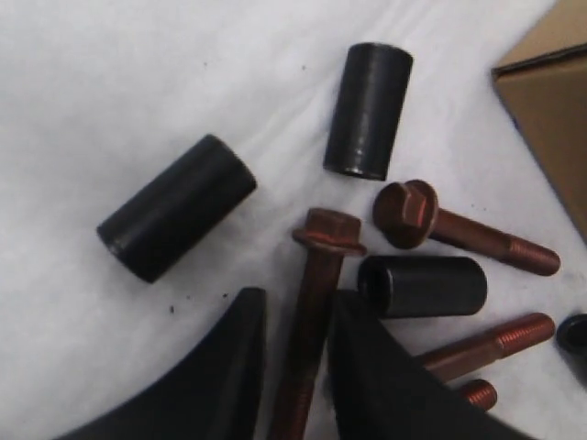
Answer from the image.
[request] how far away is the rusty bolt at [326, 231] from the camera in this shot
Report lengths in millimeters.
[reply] Its depth is about 114 mm.
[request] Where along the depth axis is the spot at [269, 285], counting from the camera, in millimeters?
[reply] About 124 mm.
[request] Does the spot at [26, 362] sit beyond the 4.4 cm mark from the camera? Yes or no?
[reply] Yes.
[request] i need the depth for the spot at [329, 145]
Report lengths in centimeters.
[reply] Roughly 12.0 cm from the viewpoint.
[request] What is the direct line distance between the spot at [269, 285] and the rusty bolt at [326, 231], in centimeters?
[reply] Somewhere around 2.4 cm.
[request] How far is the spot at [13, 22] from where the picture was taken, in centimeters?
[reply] The camera is 9.8 cm from the spot at [13, 22].
